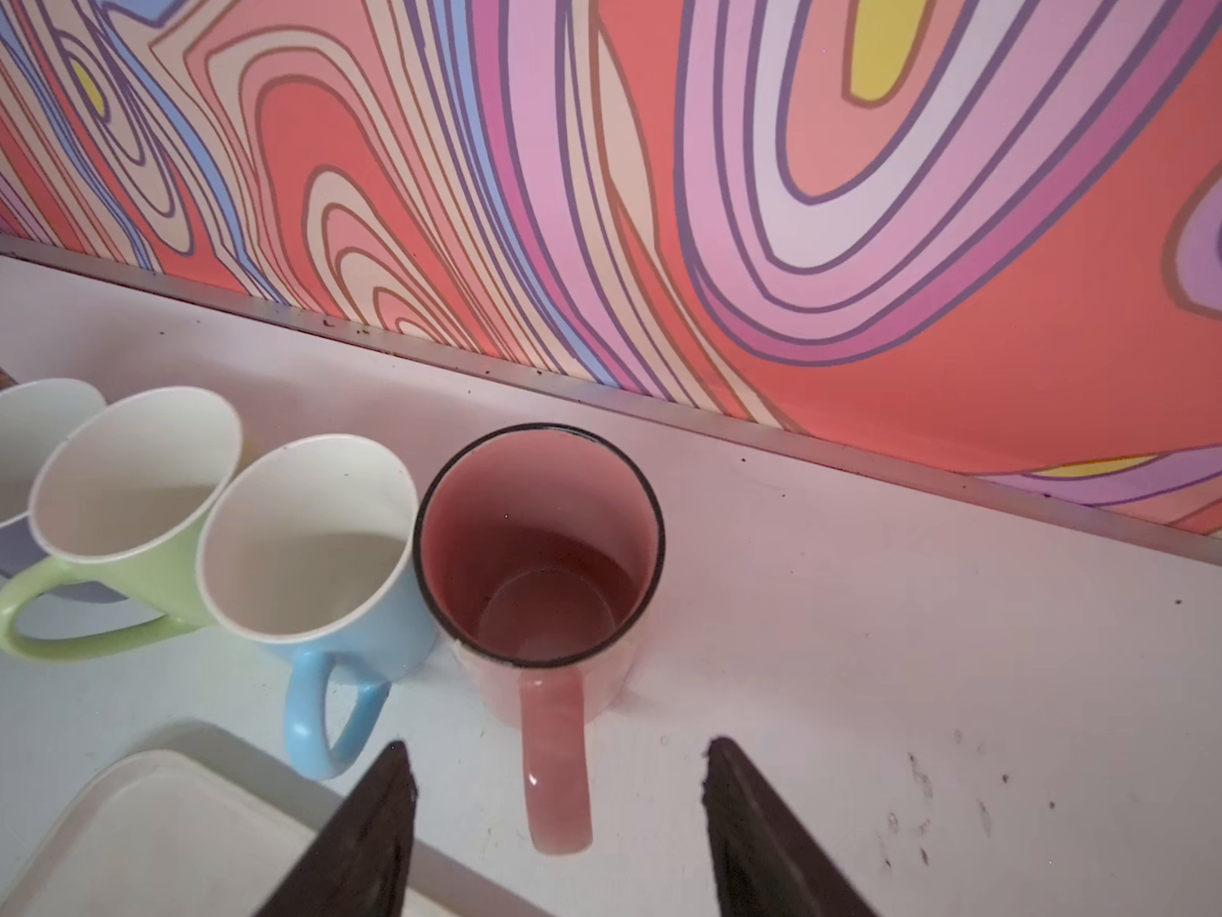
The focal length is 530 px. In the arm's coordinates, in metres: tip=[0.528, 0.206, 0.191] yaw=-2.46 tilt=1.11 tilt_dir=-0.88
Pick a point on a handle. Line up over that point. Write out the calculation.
Handle: at (320, 758)
Going straight down, the gripper lands at: (550, 814)
Error right in the picture ≈ -0.077 m
Error up in the picture ≈ 0.018 m
Picture right, in the arm's axes = (cos(yaw), sin(yaw)) = (cos(-2.46), sin(-2.46)) = (-0.777, -0.630)
Picture up, in the arm's axes = (-sin(yaw), cos(yaw)) = (0.630, -0.777)
Move = error right * picture right + error up * picture up = -0.077 * (-0.777, -0.630) + 0.018 * (0.630, -0.777) = (0.071, 0.035) m
New position = tip + move = (0.528, 0.206) + (0.071, 0.035) = (0.599, 0.241) m
Distance to move = sqrt(0.071^2 + 0.035^2) = 0.079 m
Already lined up (within 0.02 m)? 0.079 >= 0.02, so no
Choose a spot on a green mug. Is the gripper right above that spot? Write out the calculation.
Green mug: at (132, 483)
Going straight down, the gripper lands at: (550, 814)
Error right in the picture ≈ -0.192 m
Error up in the picture ≈ 0.126 m
Picture right, in the arm's axes = (cos(yaw), sin(yaw)) = (cos(-2.46), sin(-2.46)) = (-0.777, -0.630)
Picture up, in the arm's axes = (-sin(yaw), cos(yaw)) = (0.630, -0.777)
Move = error right * picture right + error up * picture up = -0.192 * (-0.777, -0.630) + 0.126 * (0.630, -0.777) = (0.229, 0.023) m
New position = tip + move = (0.528, 0.206) + (0.229, 0.023) = (0.757, 0.229) m
Distance to move = sqrt(0.229^2 + 0.023^2) = 0.230 m
Lined up (within 0.02 m)? 0.230 >= 0.02, so no
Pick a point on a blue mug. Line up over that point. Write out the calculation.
Blue mug: at (305, 549)
Going straight down, the gripper lands at: (550, 814)
Error right in the picture ≈ -0.113 m
Error up in the picture ≈ 0.103 m
Picture right, in the arm's axes = (cos(yaw), sin(yaw)) = (cos(-2.46), sin(-2.46)) = (-0.777, -0.630)
Picture up, in the arm's axes = (-sin(yaw), cos(yaw)) = (0.630, -0.777)
Move = error right * picture right + error up * picture up = -0.113 * (-0.777, -0.630) + 0.103 * (0.630, -0.777) = (0.153, -0.009) m
New position = tip + move = (0.528, 0.206) + (0.153, -0.009) = (0.681, 0.197) m
Distance to move = sqrt(0.153^2 + (-0.009)^2) = 0.153 m
Already lined up (within 0.02 m)? 0.153 >= 0.02, so no
